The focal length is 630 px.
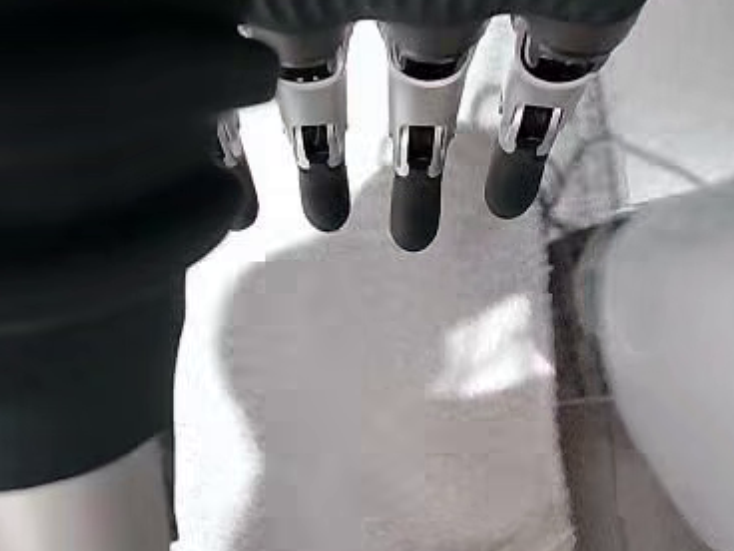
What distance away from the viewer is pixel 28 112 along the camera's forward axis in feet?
0.211

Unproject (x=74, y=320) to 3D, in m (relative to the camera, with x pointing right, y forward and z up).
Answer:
(-0.046, 0.096, -0.007)

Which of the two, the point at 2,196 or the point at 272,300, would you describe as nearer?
the point at 2,196

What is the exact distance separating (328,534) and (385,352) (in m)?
0.110

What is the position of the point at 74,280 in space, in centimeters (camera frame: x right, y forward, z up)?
(-3.3, 7.1, -0.1)

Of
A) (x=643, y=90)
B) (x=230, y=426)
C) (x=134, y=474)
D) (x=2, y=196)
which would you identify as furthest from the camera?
(x=643, y=90)

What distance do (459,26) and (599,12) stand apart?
0.027m

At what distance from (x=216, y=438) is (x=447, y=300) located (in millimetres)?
153

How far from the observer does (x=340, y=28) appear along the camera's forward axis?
13.2 cm

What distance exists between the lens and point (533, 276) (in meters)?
0.391

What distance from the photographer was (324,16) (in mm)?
114

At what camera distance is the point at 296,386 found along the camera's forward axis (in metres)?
0.337

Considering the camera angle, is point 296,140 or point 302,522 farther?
point 302,522

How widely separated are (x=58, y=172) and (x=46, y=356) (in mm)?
44

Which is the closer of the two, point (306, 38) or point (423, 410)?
point (306, 38)

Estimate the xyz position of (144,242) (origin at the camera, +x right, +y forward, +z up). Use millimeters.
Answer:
(-35, 99, 5)

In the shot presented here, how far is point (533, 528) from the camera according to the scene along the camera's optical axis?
39.7 cm

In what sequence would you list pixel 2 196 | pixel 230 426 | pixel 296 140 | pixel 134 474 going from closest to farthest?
pixel 2 196, pixel 134 474, pixel 296 140, pixel 230 426

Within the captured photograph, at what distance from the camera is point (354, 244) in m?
0.350

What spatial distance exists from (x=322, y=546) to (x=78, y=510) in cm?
25.0

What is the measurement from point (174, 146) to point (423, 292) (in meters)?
0.276

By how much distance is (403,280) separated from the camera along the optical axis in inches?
14.14

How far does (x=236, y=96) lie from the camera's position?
0.102 m
